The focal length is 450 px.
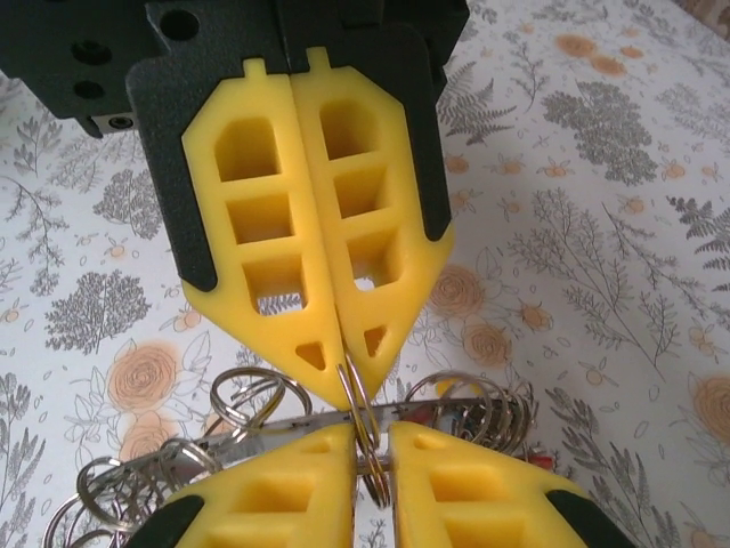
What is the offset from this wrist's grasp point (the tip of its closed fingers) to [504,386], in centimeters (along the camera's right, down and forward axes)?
(7.8, 3.0, 16.4)

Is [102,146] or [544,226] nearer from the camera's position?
[544,226]

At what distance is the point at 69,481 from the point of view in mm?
227

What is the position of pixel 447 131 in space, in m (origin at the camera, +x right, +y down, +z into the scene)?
(0.067, -0.119, 0.375)

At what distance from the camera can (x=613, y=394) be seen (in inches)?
10.06

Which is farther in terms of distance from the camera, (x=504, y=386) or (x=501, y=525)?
(x=504, y=386)

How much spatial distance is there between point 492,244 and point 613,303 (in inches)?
3.38

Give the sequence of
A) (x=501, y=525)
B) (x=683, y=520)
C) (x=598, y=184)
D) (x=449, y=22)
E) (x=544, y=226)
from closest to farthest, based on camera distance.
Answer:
(x=501, y=525) → (x=449, y=22) → (x=683, y=520) → (x=544, y=226) → (x=598, y=184)

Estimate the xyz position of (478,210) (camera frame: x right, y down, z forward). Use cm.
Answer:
(8.1, -4.6, 32.9)

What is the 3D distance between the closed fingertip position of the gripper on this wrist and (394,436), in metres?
0.013

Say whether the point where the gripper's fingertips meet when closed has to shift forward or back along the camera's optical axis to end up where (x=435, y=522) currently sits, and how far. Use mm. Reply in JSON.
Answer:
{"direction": "back", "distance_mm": 37}

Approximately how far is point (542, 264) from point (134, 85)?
28.1cm

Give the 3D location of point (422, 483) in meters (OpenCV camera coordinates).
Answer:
(0.008, 0.031, 0.066)

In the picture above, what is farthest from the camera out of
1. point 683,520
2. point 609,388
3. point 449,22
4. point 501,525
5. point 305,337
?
point 609,388

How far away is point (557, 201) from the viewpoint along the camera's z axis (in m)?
0.335

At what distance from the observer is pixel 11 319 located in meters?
0.276

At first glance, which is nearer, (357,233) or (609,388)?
(357,233)

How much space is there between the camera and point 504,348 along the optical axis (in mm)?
270

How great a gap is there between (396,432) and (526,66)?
439mm

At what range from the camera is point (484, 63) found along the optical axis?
0.429 m

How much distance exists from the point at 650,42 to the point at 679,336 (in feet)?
1.126

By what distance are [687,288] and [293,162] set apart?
1.031 feet

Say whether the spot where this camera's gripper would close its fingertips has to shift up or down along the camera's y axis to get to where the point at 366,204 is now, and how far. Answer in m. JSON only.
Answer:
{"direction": "up", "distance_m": 0.050}

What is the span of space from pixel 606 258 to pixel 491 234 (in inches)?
3.16

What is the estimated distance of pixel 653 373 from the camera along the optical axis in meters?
0.262

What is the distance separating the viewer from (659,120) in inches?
15.26

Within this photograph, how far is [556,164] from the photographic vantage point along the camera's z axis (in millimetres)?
356
